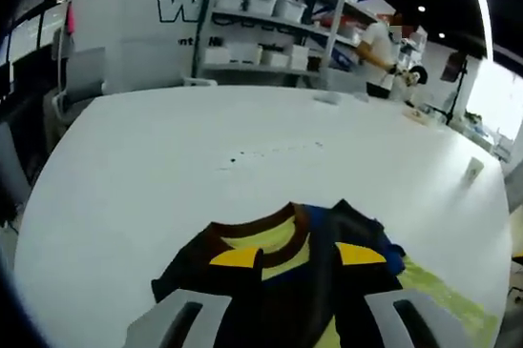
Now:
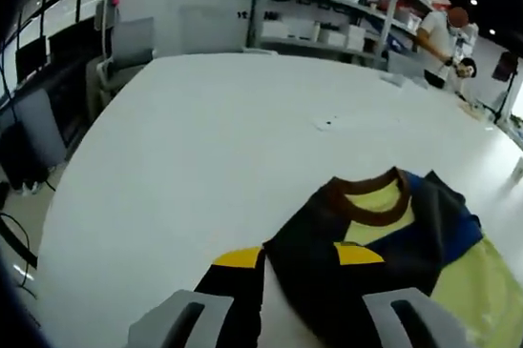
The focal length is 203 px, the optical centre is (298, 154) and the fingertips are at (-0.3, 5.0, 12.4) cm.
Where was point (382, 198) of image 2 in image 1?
[273, 238]
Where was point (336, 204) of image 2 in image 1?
[214, 248]
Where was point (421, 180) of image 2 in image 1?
[326, 212]
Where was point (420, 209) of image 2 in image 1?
[318, 246]
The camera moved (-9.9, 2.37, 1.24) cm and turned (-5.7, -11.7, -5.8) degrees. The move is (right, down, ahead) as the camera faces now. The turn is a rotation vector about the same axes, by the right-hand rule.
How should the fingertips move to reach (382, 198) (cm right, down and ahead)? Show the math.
Same point in image 1: (273, 238)
Lens distortion: too large to triangulate
Estimated depth: about 24.0 cm
Right of the camera: about 10.7 cm
Down from the camera: about 5.7 cm
Offset = (right, down, depth) - fingertips = (10.7, 5.7, 24.0) - (-0.3, 5.0, 12.4) = (11.0, 0.7, 11.6) cm
Between the fingers? no
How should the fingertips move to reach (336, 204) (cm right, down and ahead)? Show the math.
Same point in image 1: (214, 248)
Lens distortion: too large to triangulate
Estimated depth: about 20.8 cm
Right of the camera: about 4.0 cm
Down from the camera: about 5.3 cm
Offset = (right, down, depth) - fingertips = (4.0, 5.3, 20.8) - (-0.3, 5.0, 12.4) = (4.3, 0.3, 8.4) cm
Between the fingers? no
